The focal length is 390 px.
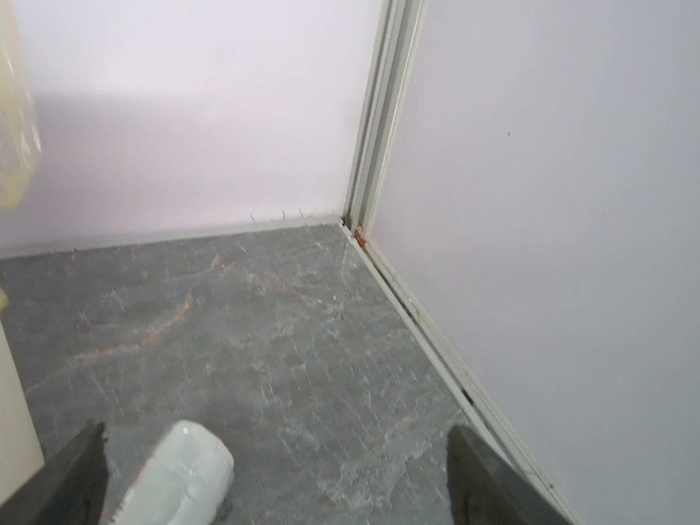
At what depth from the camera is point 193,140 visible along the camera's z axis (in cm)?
44.7

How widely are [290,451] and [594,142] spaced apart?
1.002 ft

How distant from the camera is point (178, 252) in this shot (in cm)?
45.1

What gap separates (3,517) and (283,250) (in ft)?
1.445

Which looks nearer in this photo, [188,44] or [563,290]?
[563,290]

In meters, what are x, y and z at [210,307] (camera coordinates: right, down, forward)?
(-0.149, 0.045, 0.402)

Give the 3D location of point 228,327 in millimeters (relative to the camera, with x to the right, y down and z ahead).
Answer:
(-125, 62, 389)

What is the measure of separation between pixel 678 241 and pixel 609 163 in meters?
0.059

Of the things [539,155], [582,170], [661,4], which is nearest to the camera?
[661,4]

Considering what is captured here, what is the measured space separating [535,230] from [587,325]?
2.98 inches

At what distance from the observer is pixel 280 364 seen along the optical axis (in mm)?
373

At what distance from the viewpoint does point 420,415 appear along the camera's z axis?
36.8cm

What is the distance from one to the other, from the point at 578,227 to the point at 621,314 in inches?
2.40

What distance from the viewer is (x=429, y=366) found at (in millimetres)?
412

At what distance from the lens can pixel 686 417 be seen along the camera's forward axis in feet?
0.940

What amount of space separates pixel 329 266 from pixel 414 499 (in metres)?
0.246

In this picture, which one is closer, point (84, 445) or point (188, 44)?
point (84, 445)

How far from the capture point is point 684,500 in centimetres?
29.8

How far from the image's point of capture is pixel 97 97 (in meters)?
0.371

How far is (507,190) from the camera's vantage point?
0.379 metres

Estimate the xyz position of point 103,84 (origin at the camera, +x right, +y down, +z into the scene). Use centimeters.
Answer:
(-26.4, -18.0, 36.7)

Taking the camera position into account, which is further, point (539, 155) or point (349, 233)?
point (349, 233)

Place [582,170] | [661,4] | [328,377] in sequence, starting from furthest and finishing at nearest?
[328,377] → [582,170] → [661,4]
